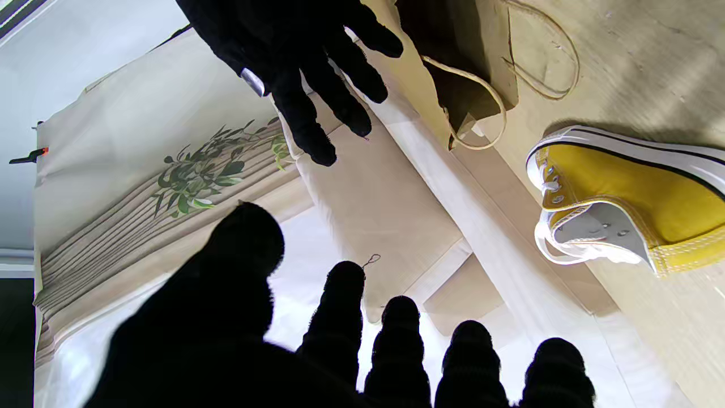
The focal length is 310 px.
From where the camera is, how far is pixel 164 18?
37.82 inches

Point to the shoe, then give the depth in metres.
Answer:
(628, 199), 0.208 metres

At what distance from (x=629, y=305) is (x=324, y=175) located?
1.686 ft

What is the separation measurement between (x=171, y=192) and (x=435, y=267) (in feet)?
2.130

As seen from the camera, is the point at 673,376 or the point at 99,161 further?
the point at 99,161

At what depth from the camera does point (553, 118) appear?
28.3 cm

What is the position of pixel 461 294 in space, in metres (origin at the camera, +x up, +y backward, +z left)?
(-0.151, -0.546, -0.167)

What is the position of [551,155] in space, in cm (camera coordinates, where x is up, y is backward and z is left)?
(4.5, -26.4, -15.9)

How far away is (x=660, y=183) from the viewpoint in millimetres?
197

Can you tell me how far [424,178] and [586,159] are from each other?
371 millimetres

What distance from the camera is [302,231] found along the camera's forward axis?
0.624 meters

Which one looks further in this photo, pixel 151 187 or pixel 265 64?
pixel 151 187

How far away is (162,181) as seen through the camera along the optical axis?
2.567 ft

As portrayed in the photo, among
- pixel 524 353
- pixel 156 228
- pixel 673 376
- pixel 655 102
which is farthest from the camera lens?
pixel 156 228

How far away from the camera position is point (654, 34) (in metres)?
0.160

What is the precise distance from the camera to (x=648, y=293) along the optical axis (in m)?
0.287

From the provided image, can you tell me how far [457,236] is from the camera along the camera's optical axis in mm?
564

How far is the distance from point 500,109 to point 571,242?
0.188 m
